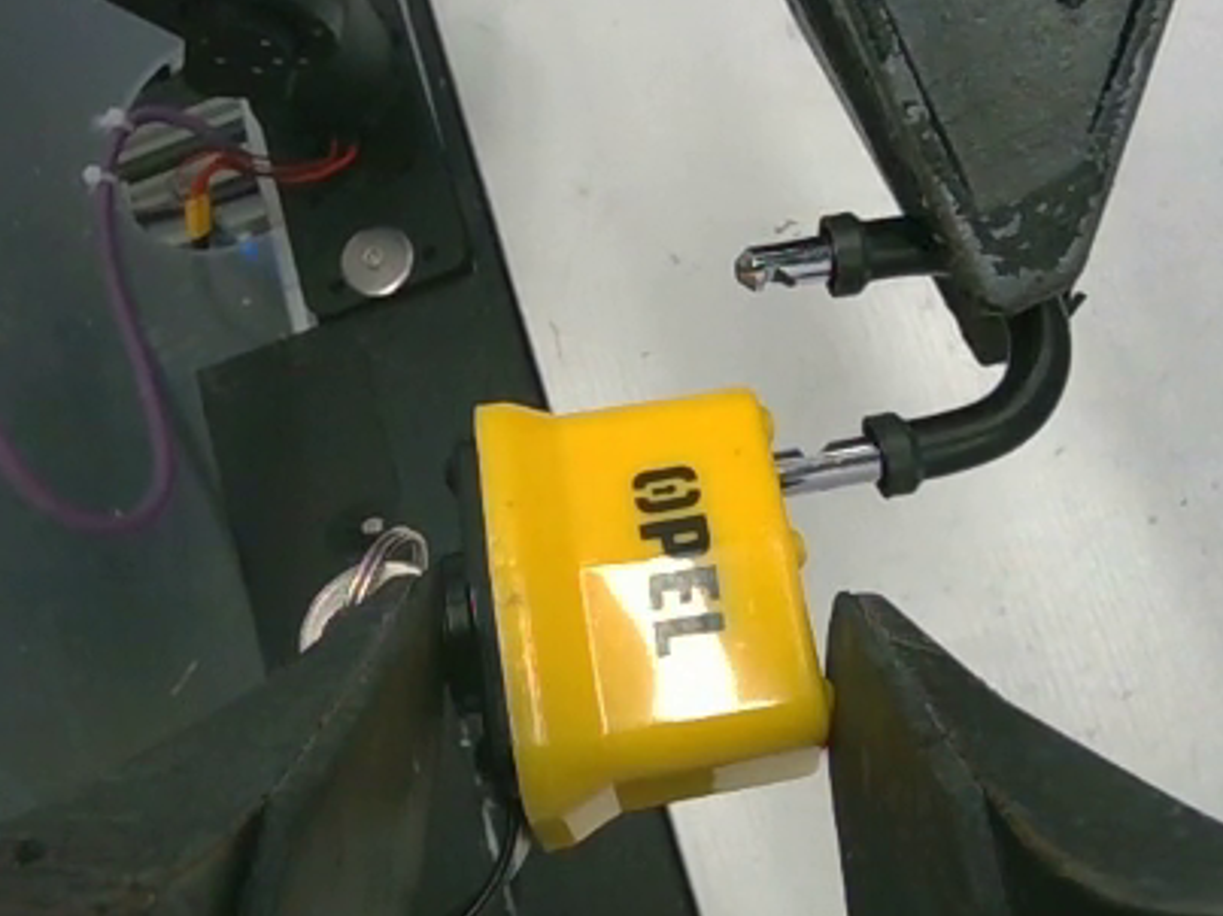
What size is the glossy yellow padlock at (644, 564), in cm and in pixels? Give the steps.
Actual size ≈ 4.3 cm
Endpoints: (619, 410), (683, 795)
Size in pixels = √((683 - 619)² + (795 - 410)²) = 390 px
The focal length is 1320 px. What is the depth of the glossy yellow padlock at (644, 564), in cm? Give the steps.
Distance from the camera = focal length · actual size / size in pixels = 1320 · 4.3 / 390 = 14.6 cm
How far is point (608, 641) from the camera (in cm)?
13.7
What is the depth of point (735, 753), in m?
0.134
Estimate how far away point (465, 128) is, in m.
0.543
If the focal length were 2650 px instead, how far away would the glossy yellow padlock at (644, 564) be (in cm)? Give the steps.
Distance from the camera = focal length · actual size / size in pixels = 2650 · 4.3 / 390 = 29.2 cm
